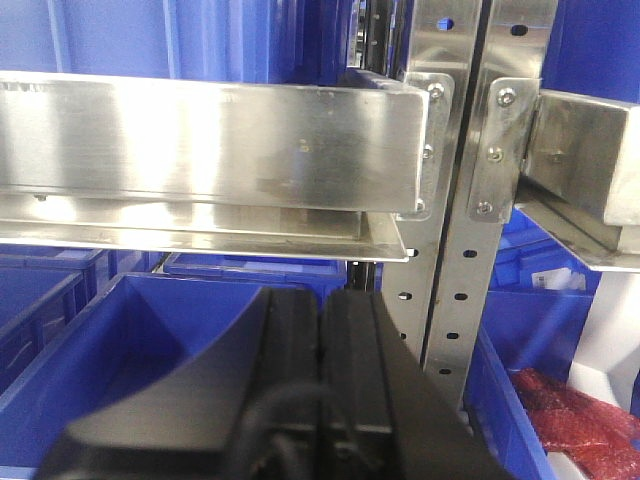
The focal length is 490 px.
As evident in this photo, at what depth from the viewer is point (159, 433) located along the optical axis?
0.198ft

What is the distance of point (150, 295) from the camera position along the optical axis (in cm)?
94.8

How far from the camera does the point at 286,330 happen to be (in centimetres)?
9.7

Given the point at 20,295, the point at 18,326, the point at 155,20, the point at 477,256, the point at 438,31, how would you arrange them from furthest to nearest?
the point at 20,295 > the point at 18,326 > the point at 477,256 > the point at 438,31 > the point at 155,20

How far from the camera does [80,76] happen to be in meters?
0.263

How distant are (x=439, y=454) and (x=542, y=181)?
0.360 meters

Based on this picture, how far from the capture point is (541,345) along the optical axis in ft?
3.017

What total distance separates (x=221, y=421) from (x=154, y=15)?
256 millimetres

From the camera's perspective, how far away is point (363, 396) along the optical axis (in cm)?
7.6

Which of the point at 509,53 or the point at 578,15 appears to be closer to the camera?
the point at 509,53

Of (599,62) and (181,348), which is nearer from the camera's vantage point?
(599,62)

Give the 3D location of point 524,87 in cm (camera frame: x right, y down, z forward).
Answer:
(16.4, -10.0, 37.7)

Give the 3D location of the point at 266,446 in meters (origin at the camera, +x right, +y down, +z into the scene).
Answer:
(-0.006, 0.031, 0.067)

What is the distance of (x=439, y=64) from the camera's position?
1.242 feet

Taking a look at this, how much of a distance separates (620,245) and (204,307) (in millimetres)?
762

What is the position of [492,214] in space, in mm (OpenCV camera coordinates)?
(157, -3, 422)

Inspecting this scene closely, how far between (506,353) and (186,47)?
861mm

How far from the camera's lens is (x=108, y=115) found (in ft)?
0.873

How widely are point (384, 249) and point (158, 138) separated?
14.6 cm

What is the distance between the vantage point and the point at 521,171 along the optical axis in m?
0.408

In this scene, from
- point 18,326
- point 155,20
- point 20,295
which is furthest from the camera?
point 20,295

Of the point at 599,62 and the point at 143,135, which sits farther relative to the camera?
the point at 599,62
